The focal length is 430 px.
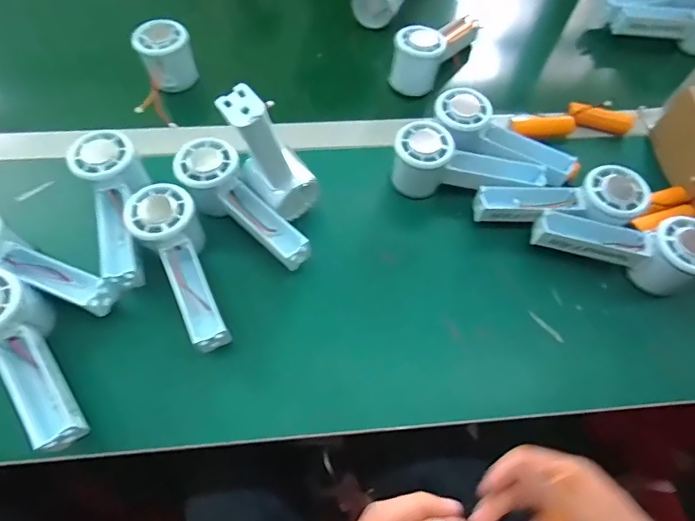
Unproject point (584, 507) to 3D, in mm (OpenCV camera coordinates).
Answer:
(161, 167, 292)

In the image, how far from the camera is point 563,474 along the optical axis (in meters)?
0.299

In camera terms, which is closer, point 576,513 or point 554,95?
point 576,513

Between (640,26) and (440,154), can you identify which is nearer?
(440,154)

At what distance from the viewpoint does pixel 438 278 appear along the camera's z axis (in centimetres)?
43.0

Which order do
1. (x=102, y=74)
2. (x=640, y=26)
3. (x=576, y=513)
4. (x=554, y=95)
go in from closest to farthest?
1. (x=576, y=513)
2. (x=640, y=26)
3. (x=554, y=95)
4. (x=102, y=74)

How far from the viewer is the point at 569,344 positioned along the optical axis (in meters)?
0.392

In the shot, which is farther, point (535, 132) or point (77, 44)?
point (77, 44)

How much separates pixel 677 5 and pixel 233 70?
3.066 feet

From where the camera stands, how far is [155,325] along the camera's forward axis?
1.280 ft

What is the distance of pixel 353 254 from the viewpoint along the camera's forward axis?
0.448m

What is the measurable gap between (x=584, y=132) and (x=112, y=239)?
1.692 feet

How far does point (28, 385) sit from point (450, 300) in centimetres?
37.0

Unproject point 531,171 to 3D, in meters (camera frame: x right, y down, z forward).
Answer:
(0.185, -0.090, 0.429)

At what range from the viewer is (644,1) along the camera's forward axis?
0.564 metres

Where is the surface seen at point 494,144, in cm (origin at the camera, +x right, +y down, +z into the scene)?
(15.2, -12.1, 44.1)

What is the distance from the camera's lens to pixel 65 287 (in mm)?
387

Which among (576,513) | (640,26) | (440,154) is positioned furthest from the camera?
(640,26)

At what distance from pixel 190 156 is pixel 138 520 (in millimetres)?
760

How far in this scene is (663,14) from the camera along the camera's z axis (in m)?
0.562

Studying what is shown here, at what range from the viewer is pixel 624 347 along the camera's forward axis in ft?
1.280

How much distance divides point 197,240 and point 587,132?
447 mm

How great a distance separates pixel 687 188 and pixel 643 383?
21.8 centimetres
